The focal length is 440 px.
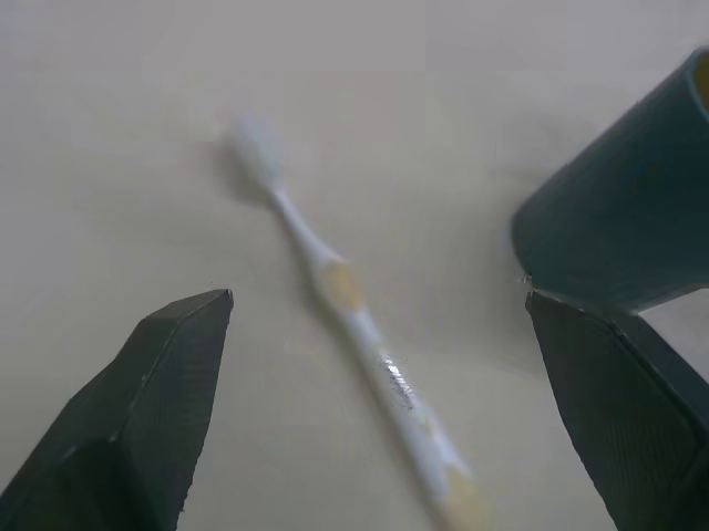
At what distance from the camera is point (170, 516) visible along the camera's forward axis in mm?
67

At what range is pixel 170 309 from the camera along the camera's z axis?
8.3cm

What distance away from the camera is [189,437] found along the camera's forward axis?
0.244ft

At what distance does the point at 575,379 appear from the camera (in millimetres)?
80

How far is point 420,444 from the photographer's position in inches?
6.62

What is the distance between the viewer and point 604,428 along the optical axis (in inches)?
2.82

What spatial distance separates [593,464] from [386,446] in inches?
4.03

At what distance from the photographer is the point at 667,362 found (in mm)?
64

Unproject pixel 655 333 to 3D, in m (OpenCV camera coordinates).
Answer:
(0.048, 0.011, 0.070)

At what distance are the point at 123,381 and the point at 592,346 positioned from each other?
0.247 feet

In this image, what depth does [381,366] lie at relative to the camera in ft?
0.594

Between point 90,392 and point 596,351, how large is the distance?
79 millimetres

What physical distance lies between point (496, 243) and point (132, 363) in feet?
0.667

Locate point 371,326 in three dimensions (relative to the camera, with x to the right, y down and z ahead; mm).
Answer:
(7, 26, 189)

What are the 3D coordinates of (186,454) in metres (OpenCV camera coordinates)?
(-0.028, 0.031, 0.073)

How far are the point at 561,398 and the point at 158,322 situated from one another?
0.250 ft

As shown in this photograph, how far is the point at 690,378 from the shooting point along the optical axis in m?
0.061
